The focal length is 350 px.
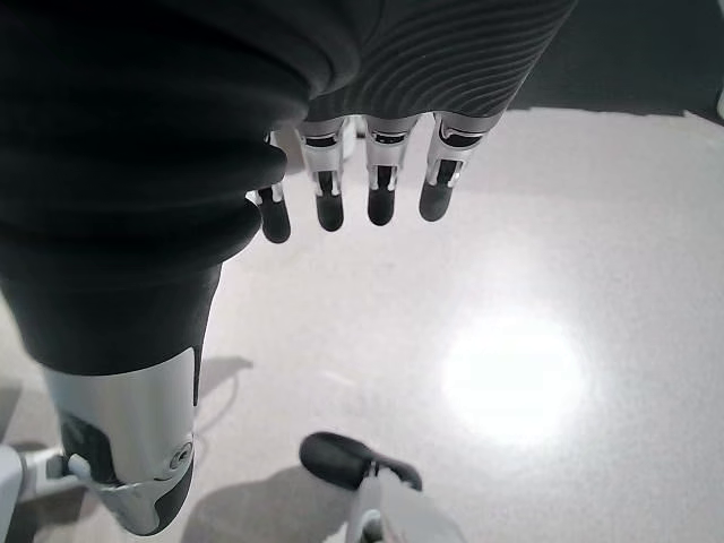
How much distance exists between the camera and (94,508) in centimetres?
53.8

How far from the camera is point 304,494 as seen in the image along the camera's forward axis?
52.6cm

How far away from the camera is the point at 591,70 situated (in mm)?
648

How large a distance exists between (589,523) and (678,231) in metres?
0.459

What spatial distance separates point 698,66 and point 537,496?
79.2 centimetres

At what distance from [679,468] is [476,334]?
315 millimetres

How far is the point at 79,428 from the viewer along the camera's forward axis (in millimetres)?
51

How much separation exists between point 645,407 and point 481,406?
0.744 ft

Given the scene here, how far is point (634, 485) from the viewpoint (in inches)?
18.93

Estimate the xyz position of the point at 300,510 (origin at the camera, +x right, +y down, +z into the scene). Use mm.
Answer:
(-86, 351, 522)

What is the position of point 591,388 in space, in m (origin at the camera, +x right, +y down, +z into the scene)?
(0.342, 0.169, 0.517)

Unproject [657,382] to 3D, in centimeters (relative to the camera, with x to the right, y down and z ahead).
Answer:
(43.3, 15.8, 50.8)

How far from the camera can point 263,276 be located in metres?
0.619

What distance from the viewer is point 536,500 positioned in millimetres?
491

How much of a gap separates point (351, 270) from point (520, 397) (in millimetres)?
327

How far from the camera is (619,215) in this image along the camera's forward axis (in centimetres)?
57.6

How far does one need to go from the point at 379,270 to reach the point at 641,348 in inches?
16.07

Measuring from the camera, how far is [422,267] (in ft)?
1.940
